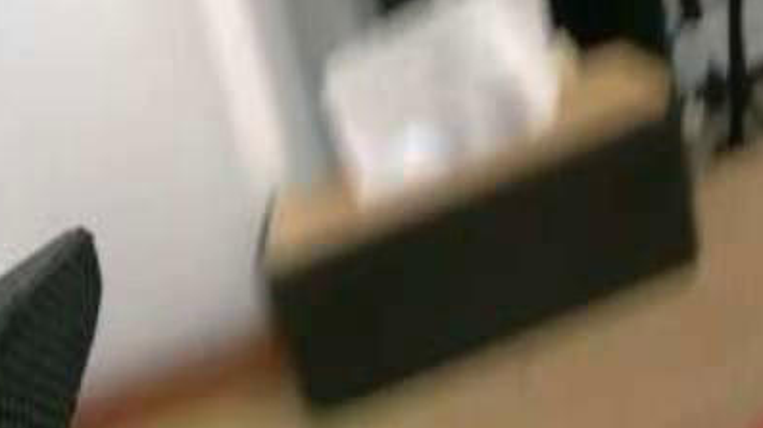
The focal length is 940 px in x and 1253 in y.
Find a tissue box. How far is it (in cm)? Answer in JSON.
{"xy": [387, 286], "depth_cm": 52.1}
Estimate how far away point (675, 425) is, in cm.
44.2
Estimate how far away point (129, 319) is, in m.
0.599
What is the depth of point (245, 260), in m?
0.589
